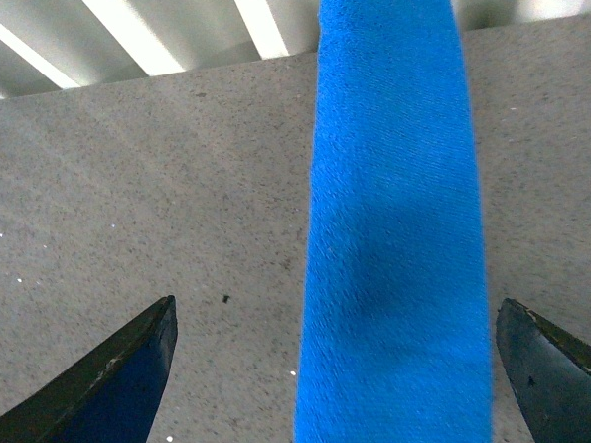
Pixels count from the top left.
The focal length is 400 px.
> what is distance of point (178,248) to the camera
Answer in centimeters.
around 40.4 cm
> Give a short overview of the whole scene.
A long, flat blue object with a rounded top edge or strip-like shape lies on a speckled grey surface. Two dark gripper fingers reach in from the lower left and lower right. A pale, shiny, ridged surface runs along the top of the view.
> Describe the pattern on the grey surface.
Small dark and light speckles
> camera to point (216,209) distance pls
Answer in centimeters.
around 41.1 cm
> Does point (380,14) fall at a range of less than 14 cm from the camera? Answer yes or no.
no
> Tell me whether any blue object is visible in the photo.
Yes, there is one.
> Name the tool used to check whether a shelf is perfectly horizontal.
A spirit level
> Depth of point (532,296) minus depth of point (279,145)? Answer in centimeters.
around -11.8 cm
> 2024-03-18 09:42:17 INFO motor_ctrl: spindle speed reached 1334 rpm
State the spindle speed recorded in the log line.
1334 rpm
